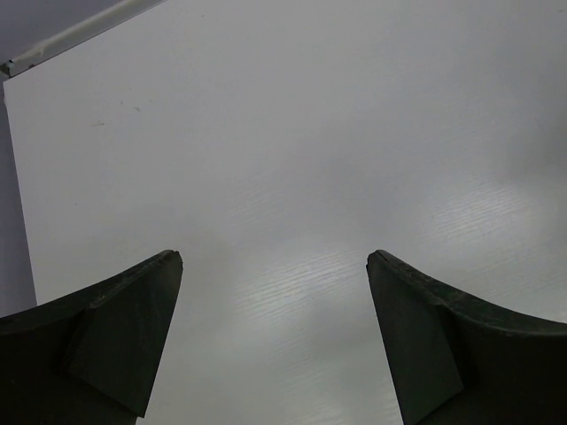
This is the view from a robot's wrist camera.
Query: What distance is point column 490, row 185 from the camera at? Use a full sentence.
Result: Point column 490, row 185 appears at a camera distance of 13 in.
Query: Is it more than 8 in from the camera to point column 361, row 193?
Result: Yes.
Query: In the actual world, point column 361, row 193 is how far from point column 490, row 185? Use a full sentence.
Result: Measured point to point, point column 361, row 193 and point column 490, row 185 are 5 in apart.
